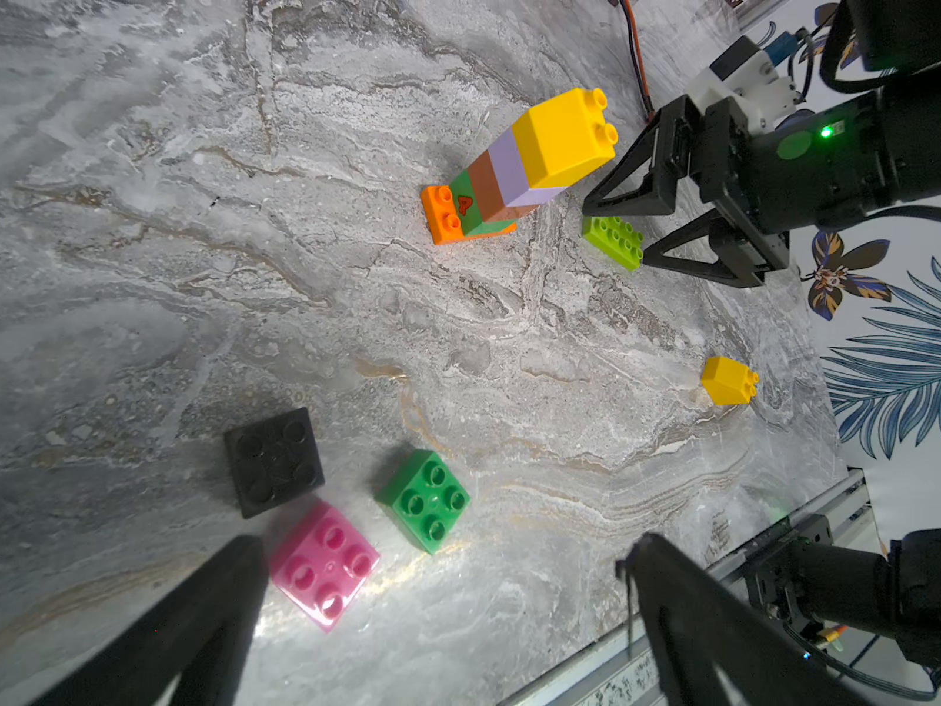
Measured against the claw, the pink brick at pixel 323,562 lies left.
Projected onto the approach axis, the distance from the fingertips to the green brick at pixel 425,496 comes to 7 centimeters.
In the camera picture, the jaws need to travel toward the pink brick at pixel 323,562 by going down.
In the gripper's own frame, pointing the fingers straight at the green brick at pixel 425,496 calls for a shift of 1 centimeter left and 6 centimeters down.
